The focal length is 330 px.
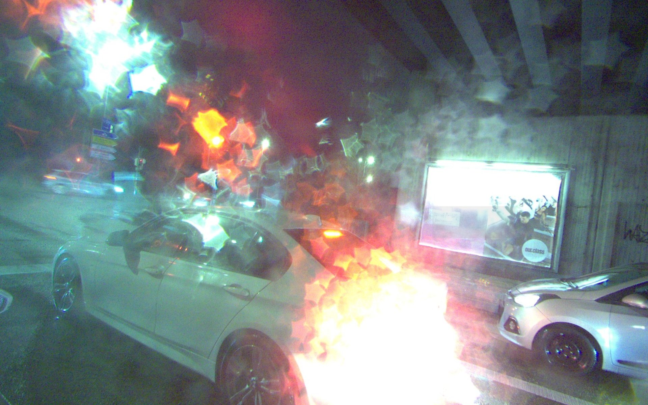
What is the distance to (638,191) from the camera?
8.37 metres

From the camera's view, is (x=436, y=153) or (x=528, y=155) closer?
(x=528, y=155)

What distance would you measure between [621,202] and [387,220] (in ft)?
24.2

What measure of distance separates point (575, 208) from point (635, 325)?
643 cm

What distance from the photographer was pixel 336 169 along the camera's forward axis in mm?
37459

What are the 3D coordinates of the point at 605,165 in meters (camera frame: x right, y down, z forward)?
(7.35, -1.17, 8.75)

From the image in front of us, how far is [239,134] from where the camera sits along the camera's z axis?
61.2 metres

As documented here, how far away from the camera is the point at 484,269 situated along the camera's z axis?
9.97 metres

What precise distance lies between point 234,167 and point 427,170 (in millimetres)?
6966

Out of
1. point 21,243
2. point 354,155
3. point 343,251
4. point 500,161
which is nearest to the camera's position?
point 343,251

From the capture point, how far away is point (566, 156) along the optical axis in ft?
30.0

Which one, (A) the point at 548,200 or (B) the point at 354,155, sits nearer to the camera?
(A) the point at 548,200

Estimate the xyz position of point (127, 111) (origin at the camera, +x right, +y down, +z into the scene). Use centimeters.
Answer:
(-1494, -730, 2517)

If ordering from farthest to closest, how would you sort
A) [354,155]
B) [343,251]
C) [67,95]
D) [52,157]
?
[52,157], [354,155], [67,95], [343,251]

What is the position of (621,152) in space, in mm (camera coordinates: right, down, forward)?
(7617, -1458, 8582)

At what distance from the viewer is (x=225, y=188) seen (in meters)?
12.6

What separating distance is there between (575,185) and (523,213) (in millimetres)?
1420

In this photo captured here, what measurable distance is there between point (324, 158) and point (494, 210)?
2206cm

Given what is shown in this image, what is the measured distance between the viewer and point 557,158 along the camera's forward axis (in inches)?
363

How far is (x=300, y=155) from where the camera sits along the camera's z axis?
95.1 ft

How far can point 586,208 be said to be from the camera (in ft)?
29.1

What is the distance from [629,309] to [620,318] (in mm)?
133

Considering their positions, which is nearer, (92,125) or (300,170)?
(92,125)
